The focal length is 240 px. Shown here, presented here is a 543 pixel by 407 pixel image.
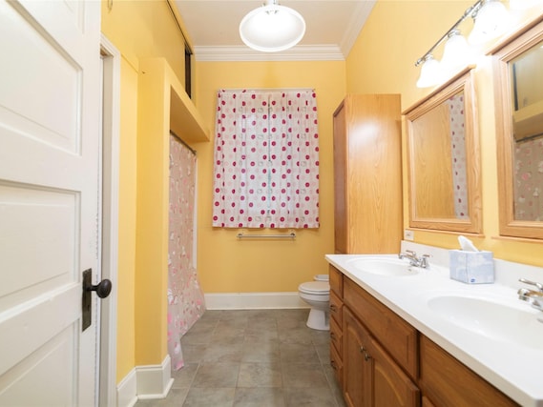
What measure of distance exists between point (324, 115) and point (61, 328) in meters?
2.84

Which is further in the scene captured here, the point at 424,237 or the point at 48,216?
the point at 424,237

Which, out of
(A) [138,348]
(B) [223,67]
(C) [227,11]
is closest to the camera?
(A) [138,348]

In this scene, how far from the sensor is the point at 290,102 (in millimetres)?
2724

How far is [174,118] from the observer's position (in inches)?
82.6

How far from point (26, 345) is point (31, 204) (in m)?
0.28

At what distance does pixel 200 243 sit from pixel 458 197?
2.34 meters

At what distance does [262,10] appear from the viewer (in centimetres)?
136

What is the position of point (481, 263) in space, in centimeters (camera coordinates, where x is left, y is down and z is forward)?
(-87, 25, 101)

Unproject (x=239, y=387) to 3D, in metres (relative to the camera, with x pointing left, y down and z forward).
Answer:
(0.21, 1.16, 1.50)

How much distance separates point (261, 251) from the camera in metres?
2.73

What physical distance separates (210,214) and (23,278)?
2261mm

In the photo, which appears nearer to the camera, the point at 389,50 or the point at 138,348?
the point at 138,348

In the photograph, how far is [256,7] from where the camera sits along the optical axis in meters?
2.19

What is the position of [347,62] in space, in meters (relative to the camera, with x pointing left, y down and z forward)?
(-0.86, -1.60, 2.73)

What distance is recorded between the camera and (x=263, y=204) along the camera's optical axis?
2676 mm

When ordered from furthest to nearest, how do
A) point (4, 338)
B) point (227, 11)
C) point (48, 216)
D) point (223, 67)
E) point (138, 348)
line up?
point (223, 67) > point (227, 11) > point (138, 348) > point (48, 216) > point (4, 338)

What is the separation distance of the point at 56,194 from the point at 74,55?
1.23 ft

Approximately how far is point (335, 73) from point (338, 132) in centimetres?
120

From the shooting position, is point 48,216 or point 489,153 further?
point 489,153

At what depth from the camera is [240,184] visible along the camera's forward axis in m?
2.67

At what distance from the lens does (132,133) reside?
1407mm

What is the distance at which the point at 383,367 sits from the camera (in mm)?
894
